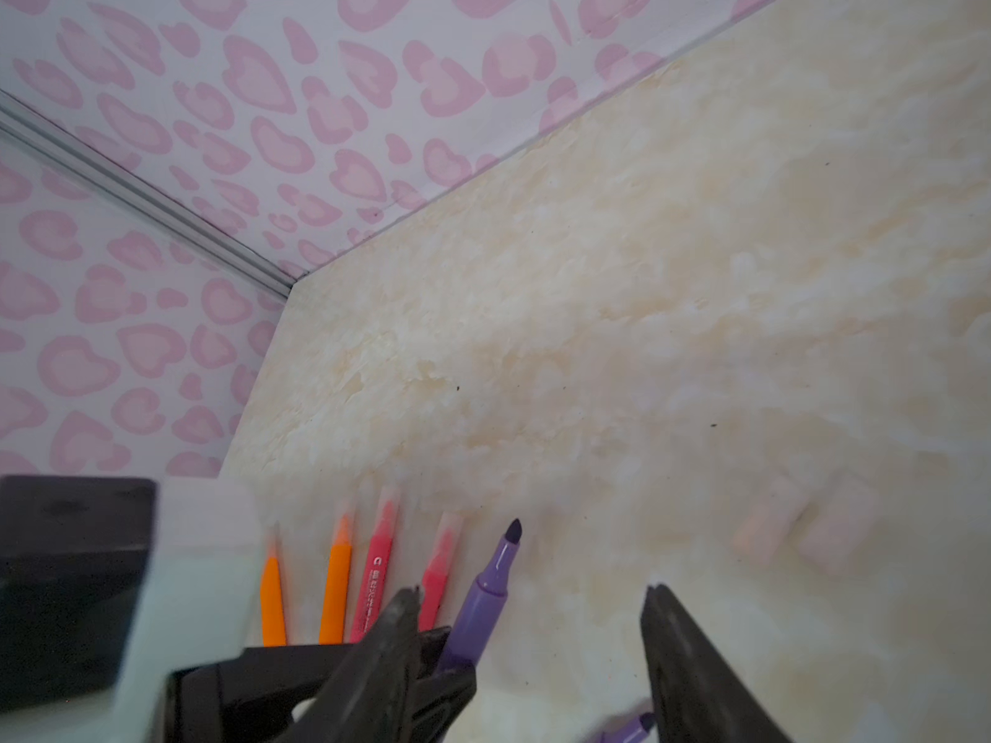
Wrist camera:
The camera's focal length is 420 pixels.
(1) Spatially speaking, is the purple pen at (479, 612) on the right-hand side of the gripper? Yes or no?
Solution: No.
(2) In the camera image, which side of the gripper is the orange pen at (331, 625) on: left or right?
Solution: Left.
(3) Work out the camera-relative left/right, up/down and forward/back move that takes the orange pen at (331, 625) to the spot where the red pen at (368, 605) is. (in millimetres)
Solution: 31 mm to the right / 20 mm up / 11 mm back.
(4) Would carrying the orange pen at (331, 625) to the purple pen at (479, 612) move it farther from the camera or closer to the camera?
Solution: Closer.
